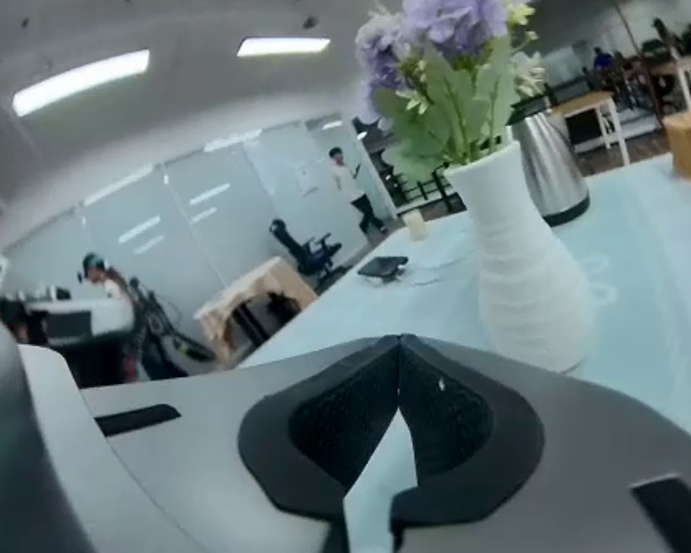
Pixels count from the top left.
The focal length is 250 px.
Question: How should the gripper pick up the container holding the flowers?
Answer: Grip it gently and keep it upright.

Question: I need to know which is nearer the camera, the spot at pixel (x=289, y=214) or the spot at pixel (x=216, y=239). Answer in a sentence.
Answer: Comparing the spot at pixel (x=289, y=214) and the spot at pixel (x=216, y=239), the smaller distance from the camera belongs to the spot at pixel (x=216, y=239).

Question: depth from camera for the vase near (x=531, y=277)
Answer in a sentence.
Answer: From the viewpoint of this photo, the vase near (x=531, y=277) is 0.14 metres away.

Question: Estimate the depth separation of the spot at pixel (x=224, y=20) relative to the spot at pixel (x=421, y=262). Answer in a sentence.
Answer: The difference in camera distance, the spot at pixel (x=224, y=20) minus the spot at pixel (x=421, y=262), is 1.49 metres.

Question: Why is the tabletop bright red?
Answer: It isn't red; it's pale blue.

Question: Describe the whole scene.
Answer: A gripper is in front of a pale blue table that holds a white vase of flowers, a metal kettle and a small dark object with a cable. Behind the table is a room with frosted glass panels, an office chair and long ceiling lights. One person is standing near the panels and another is over on the left.

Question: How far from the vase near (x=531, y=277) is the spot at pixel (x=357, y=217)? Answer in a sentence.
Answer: As the crow flies, the spot at pixel (x=357, y=217) to the vase near (x=531, y=277) is 4.10 metres.

